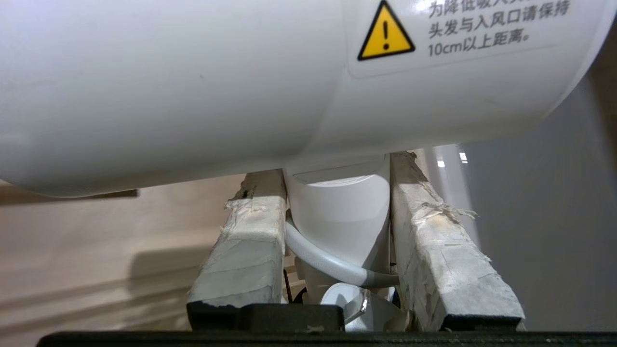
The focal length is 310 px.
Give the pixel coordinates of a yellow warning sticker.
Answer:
[385,31]

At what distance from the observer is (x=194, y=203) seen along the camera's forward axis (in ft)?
1.778

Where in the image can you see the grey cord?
[328, 262]

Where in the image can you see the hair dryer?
(240, 86)
